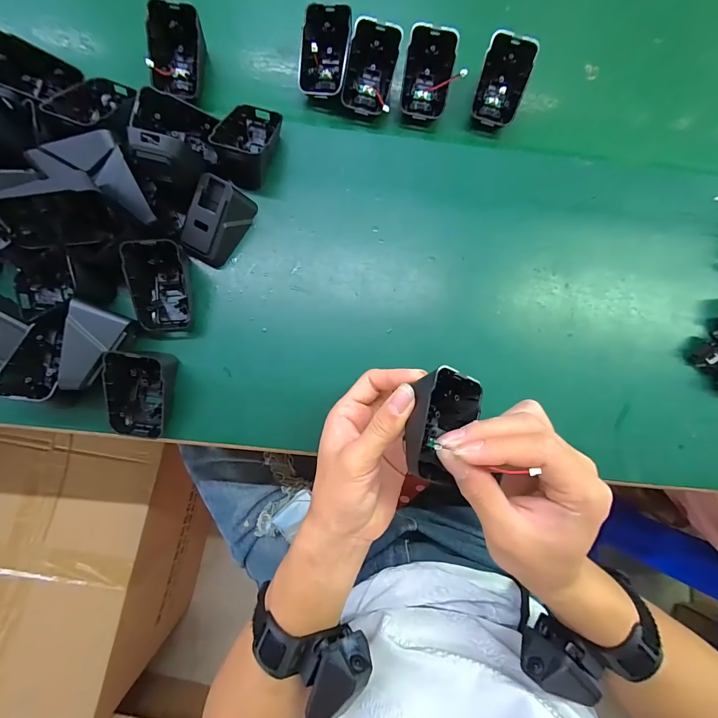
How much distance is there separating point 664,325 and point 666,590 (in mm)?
1153

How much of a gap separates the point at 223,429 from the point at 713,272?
480 mm

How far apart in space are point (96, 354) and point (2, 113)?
20.1 centimetres

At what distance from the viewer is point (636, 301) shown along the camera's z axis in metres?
0.324

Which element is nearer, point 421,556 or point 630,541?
point 421,556

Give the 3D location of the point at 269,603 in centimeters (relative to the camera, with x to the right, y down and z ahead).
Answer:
(-6.8, 18.6, 26.6)

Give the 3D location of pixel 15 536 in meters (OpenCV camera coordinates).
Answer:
(-0.554, 0.288, 0.567)

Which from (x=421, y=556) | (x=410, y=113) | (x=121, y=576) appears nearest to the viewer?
(x=410, y=113)

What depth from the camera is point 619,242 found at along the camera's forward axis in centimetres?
32.6

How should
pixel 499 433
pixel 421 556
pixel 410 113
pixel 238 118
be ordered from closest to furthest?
1. pixel 499 433
2. pixel 238 118
3. pixel 410 113
4. pixel 421 556

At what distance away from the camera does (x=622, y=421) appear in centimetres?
31.2

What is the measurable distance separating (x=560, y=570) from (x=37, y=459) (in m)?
0.750

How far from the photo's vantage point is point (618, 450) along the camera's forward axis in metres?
0.309

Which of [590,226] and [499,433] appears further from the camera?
[590,226]

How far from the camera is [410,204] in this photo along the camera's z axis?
0.323 m

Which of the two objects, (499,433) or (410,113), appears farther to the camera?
(410,113)

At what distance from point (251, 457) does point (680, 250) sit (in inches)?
19.20

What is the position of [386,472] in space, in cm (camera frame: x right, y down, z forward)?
(2.0, 8.2, 25.5)

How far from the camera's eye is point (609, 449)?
1.013 feet

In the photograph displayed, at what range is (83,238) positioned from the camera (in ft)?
0.904

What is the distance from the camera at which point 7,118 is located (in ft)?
0.882

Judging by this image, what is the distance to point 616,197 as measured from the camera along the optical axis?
1.102 feet

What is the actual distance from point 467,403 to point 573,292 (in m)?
0.177
